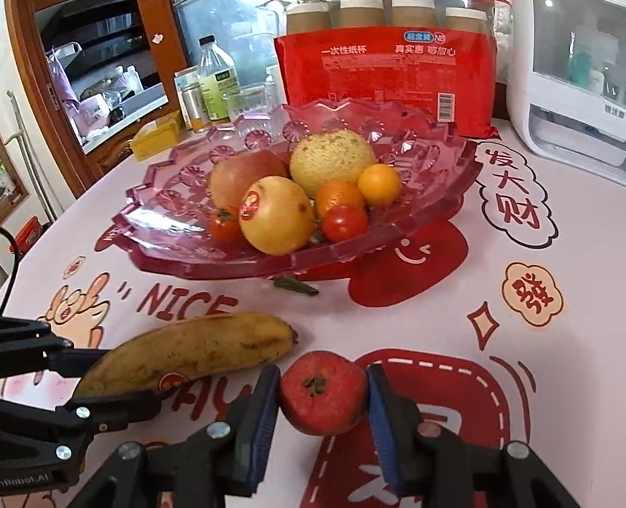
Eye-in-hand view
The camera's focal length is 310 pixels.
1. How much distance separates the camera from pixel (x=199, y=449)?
~6.4 centimeters
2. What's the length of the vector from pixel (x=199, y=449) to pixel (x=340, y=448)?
~8.4 centimeters
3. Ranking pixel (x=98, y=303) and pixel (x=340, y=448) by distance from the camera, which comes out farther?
pixel (x=98, y=303)
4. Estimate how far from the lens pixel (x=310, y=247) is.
~21.1 centimeters
